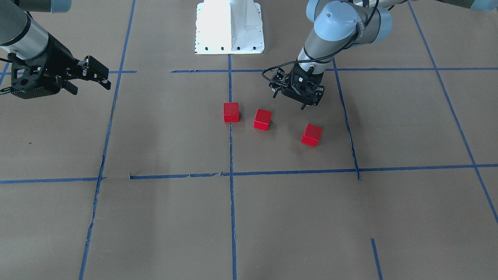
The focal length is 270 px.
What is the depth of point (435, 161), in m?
0.88
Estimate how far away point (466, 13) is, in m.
1.18
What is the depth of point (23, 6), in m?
0.53
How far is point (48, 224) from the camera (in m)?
0.75
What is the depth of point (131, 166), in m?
0.83
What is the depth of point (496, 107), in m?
0.98
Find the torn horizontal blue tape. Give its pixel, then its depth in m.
(159, 176), 0.820 m
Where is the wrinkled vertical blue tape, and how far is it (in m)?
(338, 83), 0.995 m
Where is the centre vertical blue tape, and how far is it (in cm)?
(233, 224), 77.6 cm
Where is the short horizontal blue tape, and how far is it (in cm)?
(75, 179), 80.9 cm
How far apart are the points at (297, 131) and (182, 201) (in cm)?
43.2
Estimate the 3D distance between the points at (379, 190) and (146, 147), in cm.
74.6
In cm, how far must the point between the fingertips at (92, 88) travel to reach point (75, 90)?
4.3
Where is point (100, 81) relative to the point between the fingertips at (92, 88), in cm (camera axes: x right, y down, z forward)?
4.7, -0.8, -4.8
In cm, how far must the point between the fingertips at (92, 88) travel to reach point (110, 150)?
24.3
